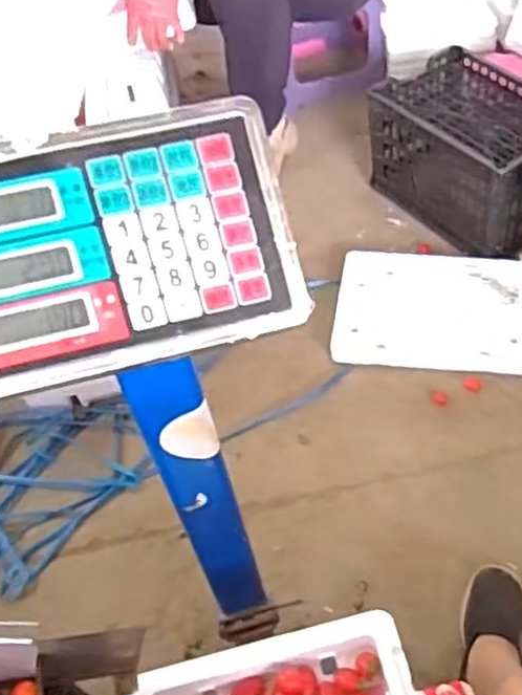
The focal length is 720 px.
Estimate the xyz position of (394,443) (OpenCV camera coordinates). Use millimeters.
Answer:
(215, 157, 1121)

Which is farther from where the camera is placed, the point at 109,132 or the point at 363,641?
the point at 363,641

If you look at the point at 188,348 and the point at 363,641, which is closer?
the point at 188,348

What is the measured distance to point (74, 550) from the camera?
4.017 feet

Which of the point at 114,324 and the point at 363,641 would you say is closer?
the point at 114,324

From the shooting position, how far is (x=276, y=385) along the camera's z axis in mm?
1255

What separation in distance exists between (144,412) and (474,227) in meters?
0.927

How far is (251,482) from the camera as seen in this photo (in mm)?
1133

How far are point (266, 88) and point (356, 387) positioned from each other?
611 mm

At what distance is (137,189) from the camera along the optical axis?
49.4cm

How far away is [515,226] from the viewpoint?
1351 mm

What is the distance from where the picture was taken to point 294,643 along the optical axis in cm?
67.4

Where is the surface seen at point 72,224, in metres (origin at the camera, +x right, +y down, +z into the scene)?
(-0.113, -0.071, 0.491)

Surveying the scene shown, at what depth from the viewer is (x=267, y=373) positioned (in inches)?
49.53

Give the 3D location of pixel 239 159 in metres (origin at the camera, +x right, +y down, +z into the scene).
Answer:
(-0.010, -0.116, 0.497)

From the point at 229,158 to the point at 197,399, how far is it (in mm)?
204

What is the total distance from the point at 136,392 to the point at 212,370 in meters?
0.676

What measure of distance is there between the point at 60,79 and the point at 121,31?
17.7cm

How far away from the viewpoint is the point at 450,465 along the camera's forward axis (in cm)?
109.6

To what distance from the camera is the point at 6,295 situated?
491 millimetres

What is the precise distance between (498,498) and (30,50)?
1.044m
